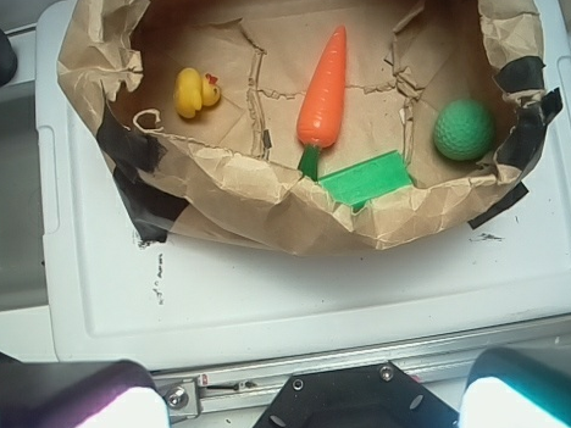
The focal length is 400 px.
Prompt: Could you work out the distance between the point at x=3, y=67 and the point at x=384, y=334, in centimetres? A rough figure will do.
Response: around 37 cm

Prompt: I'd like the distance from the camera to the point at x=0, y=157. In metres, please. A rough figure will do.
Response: around 0.33 m

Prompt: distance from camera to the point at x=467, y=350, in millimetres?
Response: around 268 mm

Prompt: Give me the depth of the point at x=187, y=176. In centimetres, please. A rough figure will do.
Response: around 18 cm

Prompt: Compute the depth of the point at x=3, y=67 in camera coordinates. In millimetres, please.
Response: around 330 mm

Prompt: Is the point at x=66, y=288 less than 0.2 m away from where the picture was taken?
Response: no

